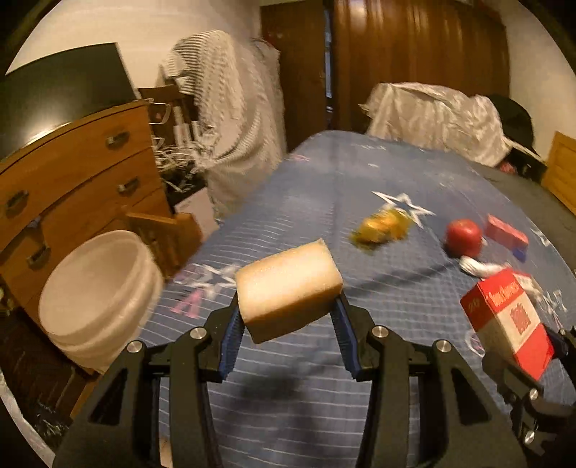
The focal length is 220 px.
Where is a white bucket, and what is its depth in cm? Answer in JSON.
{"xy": [117, 260], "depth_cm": 33.9}
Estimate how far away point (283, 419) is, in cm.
13.3
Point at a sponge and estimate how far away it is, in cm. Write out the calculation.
Position in the image: (287, 289)
Edges: (239, 309), (339, 271)
Size in pixels = sqrt((339 - 239)**2 + (309 - 271)**2) = 107 px
Actual size ~ 5.2 cm
Depth = focal length * actual size / size in pixels = 220 * 5.2 / 107 = 10.7 cm
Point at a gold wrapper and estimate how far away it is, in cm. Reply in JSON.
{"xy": [388, 225], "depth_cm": 32.6}
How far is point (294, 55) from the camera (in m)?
1.840
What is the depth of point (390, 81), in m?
1.480
